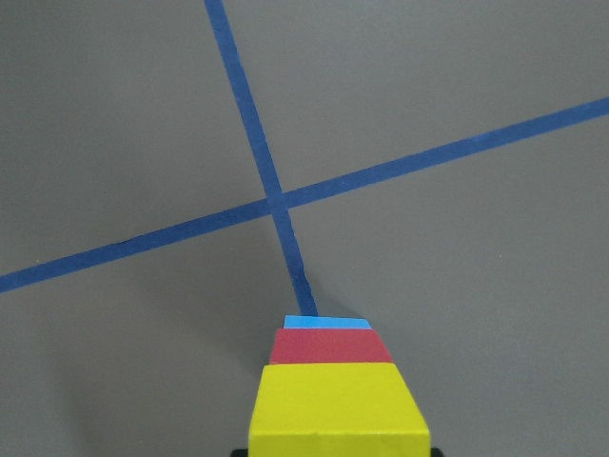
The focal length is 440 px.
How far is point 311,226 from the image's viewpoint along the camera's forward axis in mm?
267

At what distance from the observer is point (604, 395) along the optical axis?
0.902 feet

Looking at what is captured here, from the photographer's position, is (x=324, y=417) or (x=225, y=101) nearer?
(x=324, y=417)

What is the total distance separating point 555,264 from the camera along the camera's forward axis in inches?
10.61

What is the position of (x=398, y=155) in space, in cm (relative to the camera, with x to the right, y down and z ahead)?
(5.6, -4.5, 26.5)

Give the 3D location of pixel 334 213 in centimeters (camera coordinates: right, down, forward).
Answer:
(1.8, -1.0, 26.7)

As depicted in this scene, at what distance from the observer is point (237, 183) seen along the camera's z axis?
0.870 ft

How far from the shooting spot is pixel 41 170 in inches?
10.38

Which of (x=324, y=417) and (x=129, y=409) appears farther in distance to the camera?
(x=129, y=409)

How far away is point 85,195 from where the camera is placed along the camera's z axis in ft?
0.87

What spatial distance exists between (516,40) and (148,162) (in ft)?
0.75

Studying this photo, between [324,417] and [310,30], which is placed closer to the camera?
[324,417]

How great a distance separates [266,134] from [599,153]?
0.20 meters

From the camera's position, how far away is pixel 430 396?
274mm

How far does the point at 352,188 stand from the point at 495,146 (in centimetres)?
8.9

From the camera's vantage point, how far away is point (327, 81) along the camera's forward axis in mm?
262

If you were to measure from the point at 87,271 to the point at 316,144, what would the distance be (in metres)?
0.16

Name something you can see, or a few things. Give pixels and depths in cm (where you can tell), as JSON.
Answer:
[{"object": "red block", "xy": [328, 344], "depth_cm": 19.9}, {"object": "yellow block", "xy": [338, 404], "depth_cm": 14.6}, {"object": "blue block", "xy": [326, 322]}]
